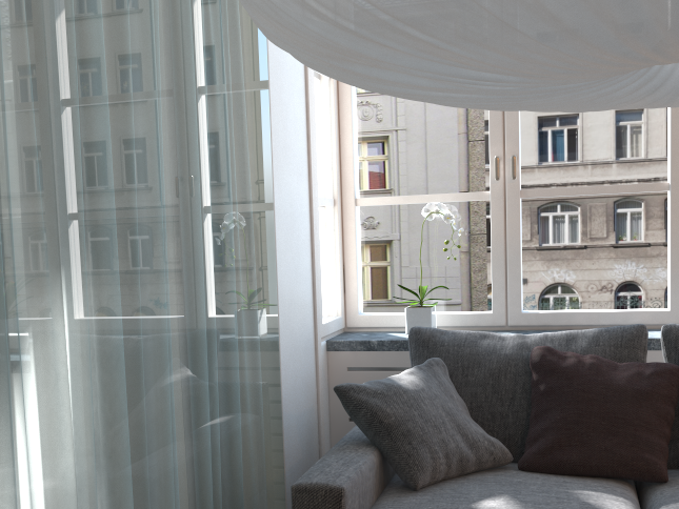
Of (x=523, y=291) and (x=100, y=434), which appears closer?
(x=100, y=434)

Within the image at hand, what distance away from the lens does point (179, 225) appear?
92.9 inches

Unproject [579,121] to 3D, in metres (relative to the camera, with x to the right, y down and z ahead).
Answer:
(14.51, -8.00, 58.29)

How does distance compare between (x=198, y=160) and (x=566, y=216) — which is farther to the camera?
(x=566, y=216)

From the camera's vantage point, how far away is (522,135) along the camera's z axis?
2359 inches

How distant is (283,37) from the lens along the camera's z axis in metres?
1.50

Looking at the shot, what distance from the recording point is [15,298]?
5.35 ft

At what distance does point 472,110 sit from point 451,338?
58.1m

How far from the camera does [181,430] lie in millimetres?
2319

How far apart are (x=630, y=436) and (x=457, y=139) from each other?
58.6 m

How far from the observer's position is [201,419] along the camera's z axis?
2450mm

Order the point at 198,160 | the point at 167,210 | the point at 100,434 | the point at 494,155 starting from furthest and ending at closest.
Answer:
the point at 494,155
the point at 198,160
the point at 167,210
the point at 100,434

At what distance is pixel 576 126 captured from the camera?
58.4 m

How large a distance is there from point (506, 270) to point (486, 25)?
2.78m

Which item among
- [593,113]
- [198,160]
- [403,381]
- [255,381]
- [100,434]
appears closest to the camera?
[100,434]

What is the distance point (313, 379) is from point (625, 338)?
3.74 feet

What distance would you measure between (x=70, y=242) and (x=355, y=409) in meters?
1.38

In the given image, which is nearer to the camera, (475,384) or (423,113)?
(475,384)

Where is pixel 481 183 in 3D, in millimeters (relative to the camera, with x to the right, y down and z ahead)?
(8941, -4431, 60020)

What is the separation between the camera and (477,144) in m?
60.1

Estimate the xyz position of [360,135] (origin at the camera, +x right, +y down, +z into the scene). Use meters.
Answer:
(1.37, -7.91, 63.12)

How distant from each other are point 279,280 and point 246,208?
386 millimetres

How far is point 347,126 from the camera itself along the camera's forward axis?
4.04m
